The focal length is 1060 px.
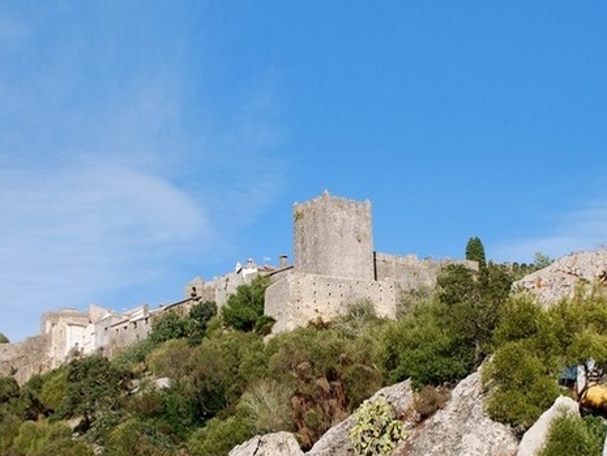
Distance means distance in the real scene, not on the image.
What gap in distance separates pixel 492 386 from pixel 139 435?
22.0 m

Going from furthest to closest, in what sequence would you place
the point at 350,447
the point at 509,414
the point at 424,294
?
the point at 424,294 > the point at 350,447 > the point at 509,414

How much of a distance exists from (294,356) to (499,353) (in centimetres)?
1824

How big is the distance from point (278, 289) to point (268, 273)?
8.01 meters

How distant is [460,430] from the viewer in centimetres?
2104

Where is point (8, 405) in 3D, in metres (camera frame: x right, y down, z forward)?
(-17.91, 10.78, 65.58)

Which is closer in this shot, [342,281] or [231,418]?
[231,418]

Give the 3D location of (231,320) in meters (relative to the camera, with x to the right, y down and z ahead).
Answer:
(-4.14, 5.35, 61.80)

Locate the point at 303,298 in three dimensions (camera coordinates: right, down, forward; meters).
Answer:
(0.01, 3.86, 58.39)

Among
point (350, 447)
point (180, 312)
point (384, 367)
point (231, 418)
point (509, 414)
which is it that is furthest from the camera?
point (180, 312)

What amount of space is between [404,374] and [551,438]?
810 centimetres

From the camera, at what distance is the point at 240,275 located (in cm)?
6877

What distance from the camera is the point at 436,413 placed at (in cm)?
2255

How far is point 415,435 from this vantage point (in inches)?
881

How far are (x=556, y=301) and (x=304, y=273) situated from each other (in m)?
34.0

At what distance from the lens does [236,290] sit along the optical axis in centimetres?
6378

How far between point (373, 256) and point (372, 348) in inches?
1204

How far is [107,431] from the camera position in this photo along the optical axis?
48.0m

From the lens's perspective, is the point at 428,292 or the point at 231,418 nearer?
the point at 231,418

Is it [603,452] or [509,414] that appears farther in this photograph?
[509,414]

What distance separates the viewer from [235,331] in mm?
60622

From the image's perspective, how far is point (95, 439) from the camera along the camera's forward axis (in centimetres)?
4869

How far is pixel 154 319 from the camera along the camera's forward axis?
2853 inches
